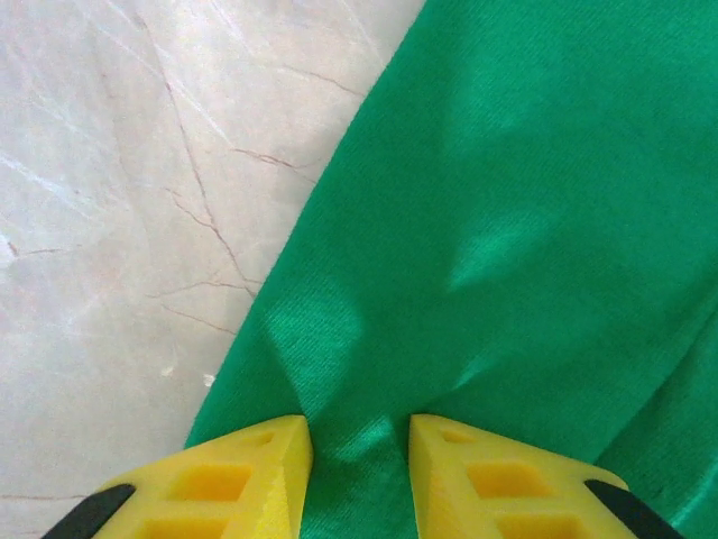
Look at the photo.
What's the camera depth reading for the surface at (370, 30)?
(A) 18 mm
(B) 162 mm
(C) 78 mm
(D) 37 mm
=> C
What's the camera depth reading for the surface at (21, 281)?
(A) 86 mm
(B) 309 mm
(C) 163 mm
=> A
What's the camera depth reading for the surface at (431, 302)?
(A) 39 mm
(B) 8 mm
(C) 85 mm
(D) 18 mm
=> C
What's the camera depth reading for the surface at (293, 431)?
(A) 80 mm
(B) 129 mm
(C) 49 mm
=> A
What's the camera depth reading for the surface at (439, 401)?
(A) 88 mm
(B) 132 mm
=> A
